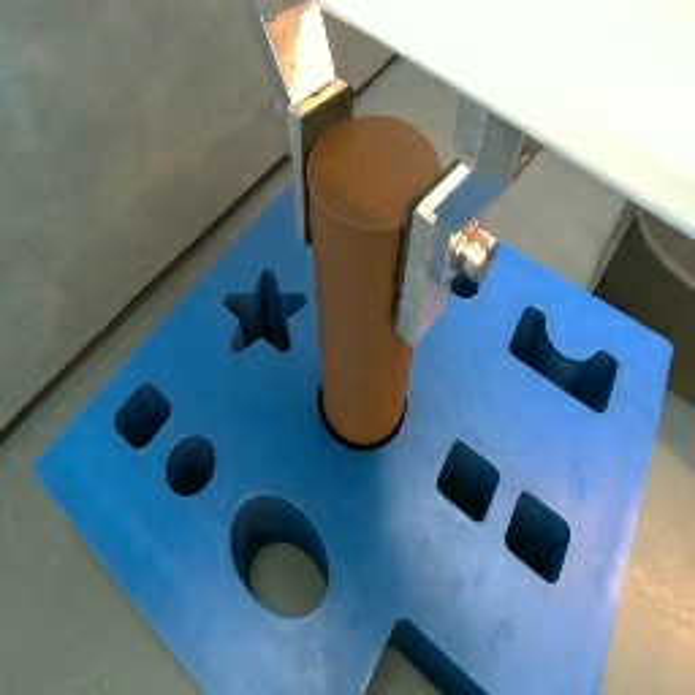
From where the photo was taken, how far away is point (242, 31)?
0.343 metres

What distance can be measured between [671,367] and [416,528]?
0.651ft

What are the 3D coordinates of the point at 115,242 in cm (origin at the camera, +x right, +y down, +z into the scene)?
(-15.1, -5.4, 28.5)

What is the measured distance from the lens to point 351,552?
0.571 feet

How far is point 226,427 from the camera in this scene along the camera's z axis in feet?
0.653

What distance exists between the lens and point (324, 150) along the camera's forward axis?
132 millimetres

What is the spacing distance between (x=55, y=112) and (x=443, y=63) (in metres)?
0.278

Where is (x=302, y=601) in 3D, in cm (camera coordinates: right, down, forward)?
(-1.8, 9.3, 21.0)

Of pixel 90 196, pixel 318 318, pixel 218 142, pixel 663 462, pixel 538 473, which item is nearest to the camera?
pixel 318 318

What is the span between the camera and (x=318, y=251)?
0.135 meters

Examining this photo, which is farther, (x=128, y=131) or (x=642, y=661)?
(x=128, y=131)

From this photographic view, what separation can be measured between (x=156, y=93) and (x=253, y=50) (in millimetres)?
92

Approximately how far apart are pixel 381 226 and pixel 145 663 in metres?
0.189

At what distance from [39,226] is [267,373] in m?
0.168

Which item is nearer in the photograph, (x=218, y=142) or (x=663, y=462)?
(x=663, y=462)

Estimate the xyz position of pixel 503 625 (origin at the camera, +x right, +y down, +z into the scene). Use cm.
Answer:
(6.3, 7.9, 16.2)

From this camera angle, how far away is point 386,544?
17.6cm

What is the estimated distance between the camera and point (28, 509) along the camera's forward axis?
0.232 m

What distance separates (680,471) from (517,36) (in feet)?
0.849

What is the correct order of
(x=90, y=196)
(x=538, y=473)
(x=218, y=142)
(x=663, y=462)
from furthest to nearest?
(x=218, y=142) → (x=90, y=196) → (x=663, y=462) → (x=538, y=473)

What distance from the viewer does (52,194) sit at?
0.860ft

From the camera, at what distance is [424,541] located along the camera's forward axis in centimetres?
17.6
